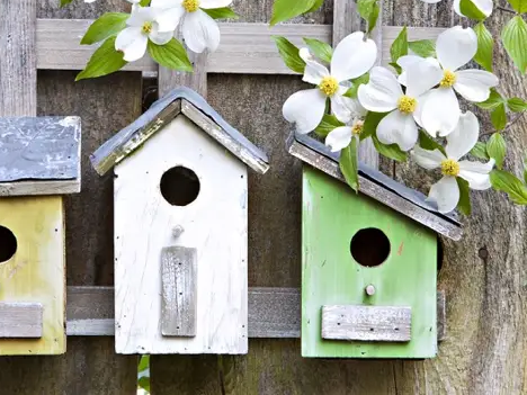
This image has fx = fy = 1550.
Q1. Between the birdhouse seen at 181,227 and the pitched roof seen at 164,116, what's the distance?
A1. approx. 0.09 metres

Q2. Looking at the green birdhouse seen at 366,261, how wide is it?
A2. approx. 0.12 metres

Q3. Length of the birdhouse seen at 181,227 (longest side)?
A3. approx. 0.20 metres

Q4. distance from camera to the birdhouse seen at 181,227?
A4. approx. 1.19 metres

